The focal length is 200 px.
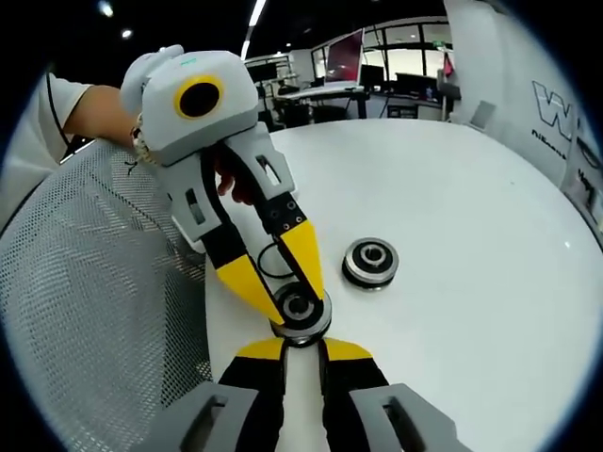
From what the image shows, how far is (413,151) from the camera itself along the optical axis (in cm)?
33.8

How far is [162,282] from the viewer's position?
0.497 ft

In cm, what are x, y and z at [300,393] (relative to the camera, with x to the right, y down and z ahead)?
(-0.2, 9.5, 9.7)

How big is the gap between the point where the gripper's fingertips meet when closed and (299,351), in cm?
1.6

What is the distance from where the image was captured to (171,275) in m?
0.17

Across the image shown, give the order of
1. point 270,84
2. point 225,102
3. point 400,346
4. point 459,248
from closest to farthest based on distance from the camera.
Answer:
1. point 225,102
2. point 400,346
3. point 459,248
4. point 270,84

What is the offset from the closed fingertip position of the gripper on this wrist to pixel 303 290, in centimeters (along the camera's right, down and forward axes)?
(-0.4, -2.9, 0.4)

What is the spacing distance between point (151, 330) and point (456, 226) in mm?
315

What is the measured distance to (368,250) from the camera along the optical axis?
0.482 feet

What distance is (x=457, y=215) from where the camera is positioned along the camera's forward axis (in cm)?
19.2

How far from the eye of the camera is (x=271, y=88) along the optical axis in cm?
286.9

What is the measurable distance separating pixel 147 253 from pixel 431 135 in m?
0.69

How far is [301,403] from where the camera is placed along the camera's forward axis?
0.09 metres

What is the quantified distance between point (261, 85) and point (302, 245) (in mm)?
3828

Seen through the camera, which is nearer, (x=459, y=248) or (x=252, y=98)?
(x=252, y=98)

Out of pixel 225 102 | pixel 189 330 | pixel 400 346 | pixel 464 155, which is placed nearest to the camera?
pixel 225 102

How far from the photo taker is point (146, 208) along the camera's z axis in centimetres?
17.1

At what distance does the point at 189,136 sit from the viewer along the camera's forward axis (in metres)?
0.09

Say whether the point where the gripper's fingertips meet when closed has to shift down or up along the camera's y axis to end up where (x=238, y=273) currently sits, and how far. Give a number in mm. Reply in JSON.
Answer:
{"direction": "up", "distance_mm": 43}

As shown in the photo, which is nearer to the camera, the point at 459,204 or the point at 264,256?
the point at 264,256

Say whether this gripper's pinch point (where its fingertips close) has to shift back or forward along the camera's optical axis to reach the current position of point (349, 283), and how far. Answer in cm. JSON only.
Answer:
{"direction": "forward", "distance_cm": 2.5}

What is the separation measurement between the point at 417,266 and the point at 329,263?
0.259 ft

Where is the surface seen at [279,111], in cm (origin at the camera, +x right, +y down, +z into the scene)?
(-46.1, -241.7, 315.9)

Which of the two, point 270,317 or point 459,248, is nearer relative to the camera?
point 270,317

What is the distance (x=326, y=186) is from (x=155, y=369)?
10.57 inches

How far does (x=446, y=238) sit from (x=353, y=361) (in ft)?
0.54

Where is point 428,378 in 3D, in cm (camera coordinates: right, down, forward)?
(8.2, 9.0, 8.8)
